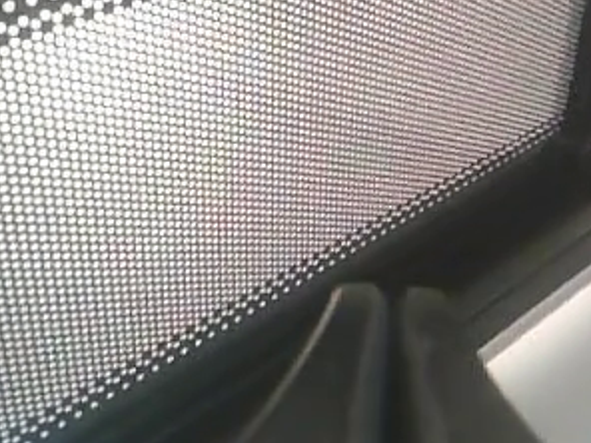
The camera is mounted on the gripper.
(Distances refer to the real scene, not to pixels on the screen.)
**Question:** What distance separates pixel [538, 336] from pixel [320, 380]?
**Answer:** 282 mm.

**Question:** Please tell me the depth of pixel [282, 414] as seen from the camera.
**Answer:** 89 mm.

**Question:** in the picture how much farther away pixel [542, 394] is than pixel [414, 436]
**Answer:** 252 mm.

**Question:** What distance is pixel [538, 336] from the camera at?
**Answer:** 362 mm.

**Question:** Pixel [320, 380]: less than 40 mm from camera? True or false?
**Answer:** False.

**Question:** Pixel [272, 426] is how far from the camera?
**Answer:** 87 mm.

